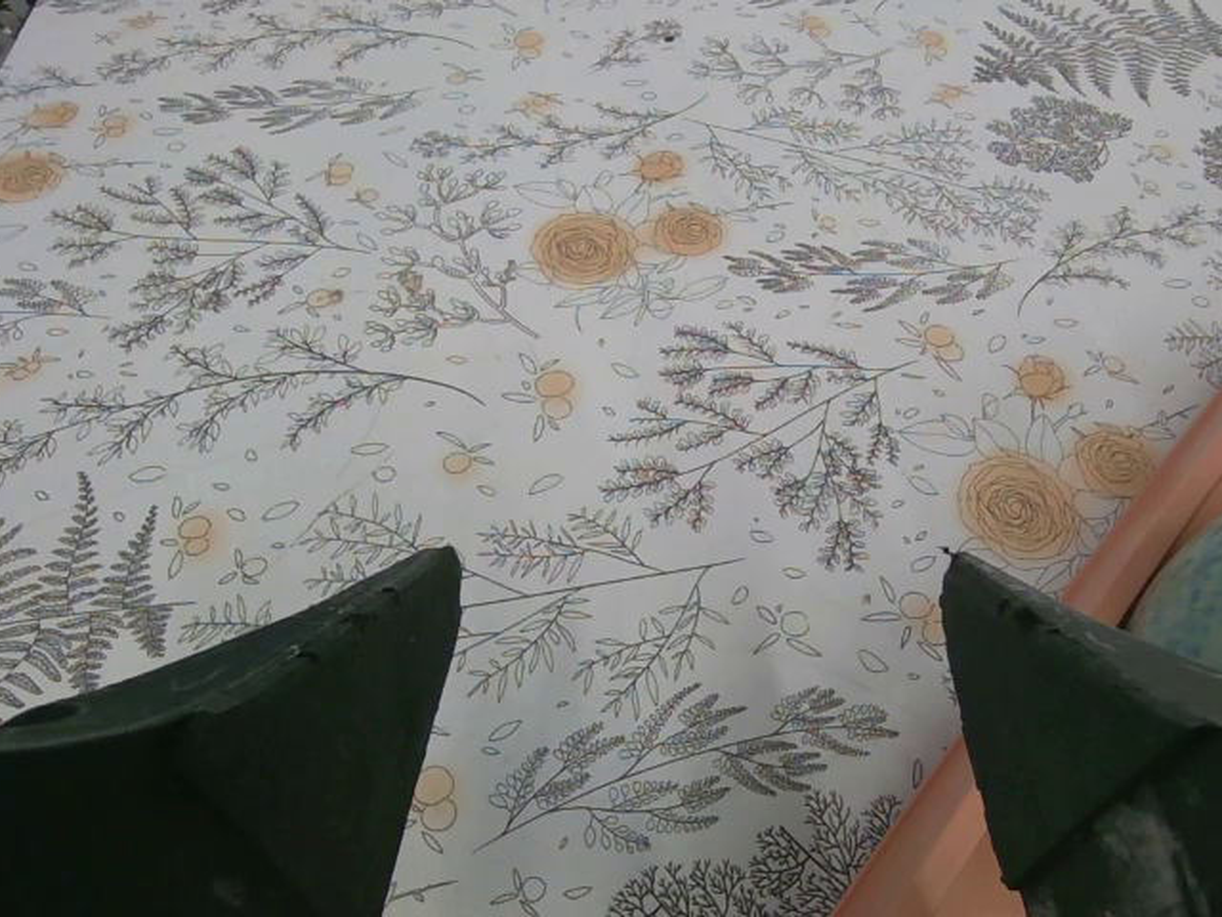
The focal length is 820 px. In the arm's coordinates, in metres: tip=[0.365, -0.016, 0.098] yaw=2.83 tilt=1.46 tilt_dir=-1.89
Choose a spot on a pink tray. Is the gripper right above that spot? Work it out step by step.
Pink tray: at (930, 877)
Spot straight below the gripper: (682, 716)
Gap right in the picture ≈ 0.053 m
Gap up in the picture ≈ -0.044 m
Picture right, in the arm's axes = (cos(yaw), sin(yaw)) = (cos(2.83), sin(2.83)) = (-0.952, 0.307)
Picture up, in the arm's axes = (-sin(yaw), cos(yaw)) = (-0.307, -0.952)
Move = gap right * picture right + gap up * picture up = 0.053 * (-0.952, 0.307) + (-0.044) * (-0.307, -0.952) = (-0.037, 0.058) m
Target = tip + move = (0.365, -0.016) + (-0.037, 0.058) = (0.328, 0.042) m
Distance to move = sqrt((-0.037)^2 + 0.058^2) = 0.069 m
Lined up (within 0.02 m)? 0.069 >= 0.02, so no
